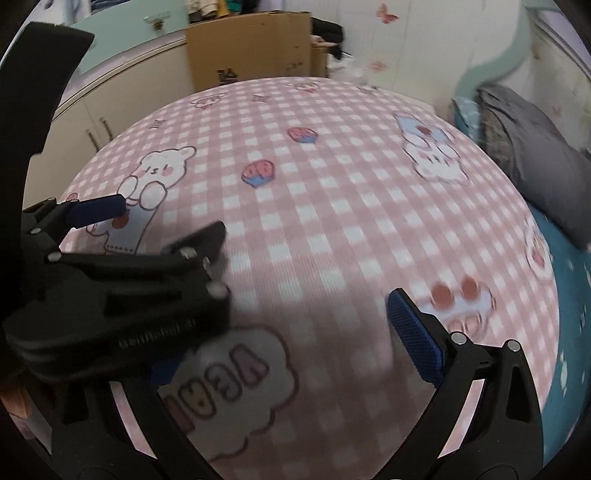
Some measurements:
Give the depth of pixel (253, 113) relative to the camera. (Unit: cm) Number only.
23.0

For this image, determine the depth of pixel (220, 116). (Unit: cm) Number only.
22.9

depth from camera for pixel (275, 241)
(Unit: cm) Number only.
13.4

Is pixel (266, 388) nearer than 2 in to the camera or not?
Nope.

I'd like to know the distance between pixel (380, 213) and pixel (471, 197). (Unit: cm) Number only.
10.3

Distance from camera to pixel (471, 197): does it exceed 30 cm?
Nope.

